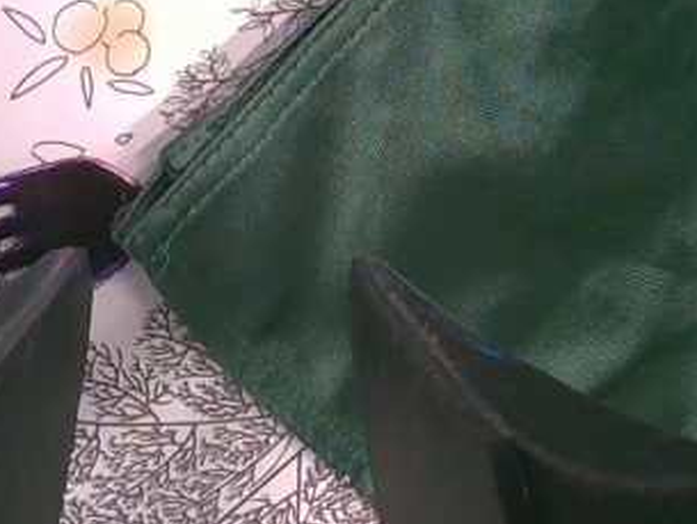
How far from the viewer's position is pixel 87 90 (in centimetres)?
15.2

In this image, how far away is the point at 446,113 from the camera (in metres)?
0.173

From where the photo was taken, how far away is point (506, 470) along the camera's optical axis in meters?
0.072

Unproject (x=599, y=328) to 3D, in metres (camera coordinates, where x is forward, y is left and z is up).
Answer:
(0.223, -0.058, -0.015)

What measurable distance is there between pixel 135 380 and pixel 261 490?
40mm

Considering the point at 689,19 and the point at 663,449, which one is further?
the point at 689,19

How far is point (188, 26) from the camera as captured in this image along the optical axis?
0.156 m

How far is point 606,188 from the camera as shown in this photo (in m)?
0.203

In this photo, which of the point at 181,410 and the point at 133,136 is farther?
the point at 181,410

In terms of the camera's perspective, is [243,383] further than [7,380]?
Yes

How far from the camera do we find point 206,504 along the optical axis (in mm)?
192

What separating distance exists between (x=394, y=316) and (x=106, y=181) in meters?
0.068

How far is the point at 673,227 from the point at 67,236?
0.464ft

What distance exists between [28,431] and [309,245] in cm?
7.6

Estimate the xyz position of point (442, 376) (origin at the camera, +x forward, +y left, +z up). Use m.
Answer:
(0.096, -0.009, -0.012)

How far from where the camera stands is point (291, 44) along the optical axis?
0.161 meters

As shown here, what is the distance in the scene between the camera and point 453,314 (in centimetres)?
19.9

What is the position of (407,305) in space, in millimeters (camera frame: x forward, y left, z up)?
(120, -7, -5)

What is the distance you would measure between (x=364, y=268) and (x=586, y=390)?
0.106 meters

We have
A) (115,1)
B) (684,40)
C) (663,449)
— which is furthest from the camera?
(684,40)

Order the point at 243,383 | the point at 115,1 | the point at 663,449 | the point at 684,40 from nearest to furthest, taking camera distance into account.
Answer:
the point at 663,449, the point at 115,1, the point at 243,383, the point at 684,40

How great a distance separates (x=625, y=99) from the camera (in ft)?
0.637
